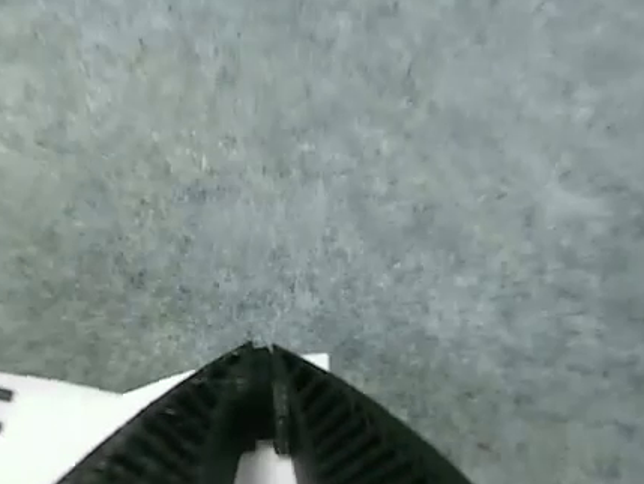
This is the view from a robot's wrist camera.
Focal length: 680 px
Input: Could you work out the distance between the point at [188, 62] and the point at [476, 23]? Measure in mm.
Output: 74 millimeters
Input: Could you work out the distance between the point at [57, 176] and the point at [418, 436]? Measure in mm.
Output: 103 millimeters
Input: Could you work out the distance between the point at [446, 329] and the point at [401, 290]? Measure in mm.
Output: 13 millimeters
Input: What's the camera depth reading for the point at [57, 176]? Measure in mm.
Output: 157 millimeters
Input: What depth would a depth sensor at the camera report for the point at [533, 459]? Measure in mm.
Output: 149 millimeters
Input: How much further away from here is the point at [446, 329] than the point at [418, 436]? Measure in mm.
Output: 49 millimeters
